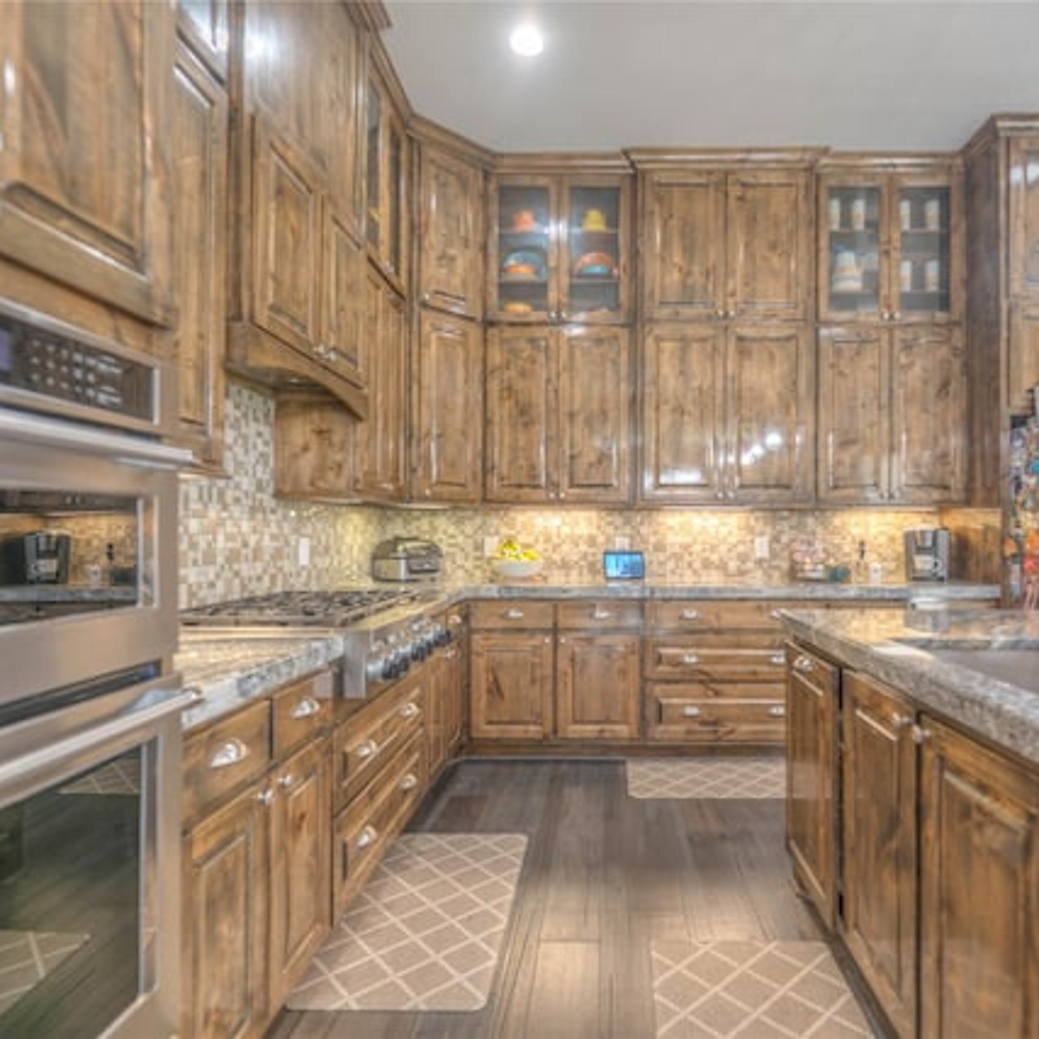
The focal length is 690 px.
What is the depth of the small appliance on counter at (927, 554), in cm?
408.6
